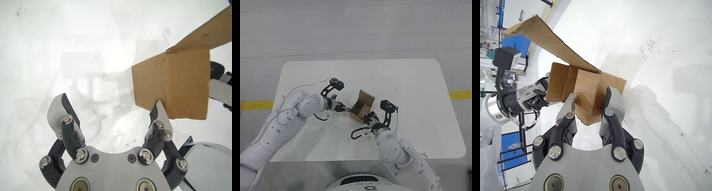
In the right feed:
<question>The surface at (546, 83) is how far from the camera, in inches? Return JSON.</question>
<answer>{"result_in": 9.8}</answer>
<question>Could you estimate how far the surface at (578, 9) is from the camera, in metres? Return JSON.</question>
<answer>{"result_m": 0.271}</answer>
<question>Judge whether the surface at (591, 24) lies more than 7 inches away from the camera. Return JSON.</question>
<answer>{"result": true}</answer>
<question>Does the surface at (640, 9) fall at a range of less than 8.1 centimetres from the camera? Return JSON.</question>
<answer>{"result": false}</answer>
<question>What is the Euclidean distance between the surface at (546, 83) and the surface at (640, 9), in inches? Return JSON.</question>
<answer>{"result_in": 10.7}</answer>
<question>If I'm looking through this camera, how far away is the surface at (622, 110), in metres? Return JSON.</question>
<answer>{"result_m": 0.094}</answer>
